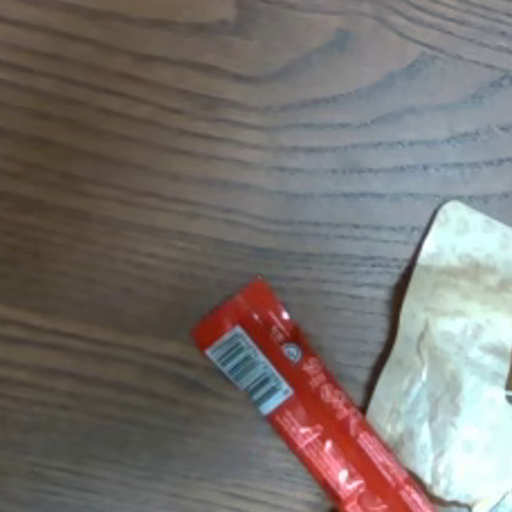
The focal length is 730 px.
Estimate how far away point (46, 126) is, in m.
0.246
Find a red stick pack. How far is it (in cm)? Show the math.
Position in the image: (248, 333)
Opposite edges: (327, 489), (383, 444)
Size in pixels = sqrt((383 - 327)**2 + (489 - 444)**2) = 72 px
True size ~ 2.6 cm
Depth = focal length * true size / size in pixels = 730 * 2.6 / 72 = 26.4 cm
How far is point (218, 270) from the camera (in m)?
0.263
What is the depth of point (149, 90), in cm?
24.7
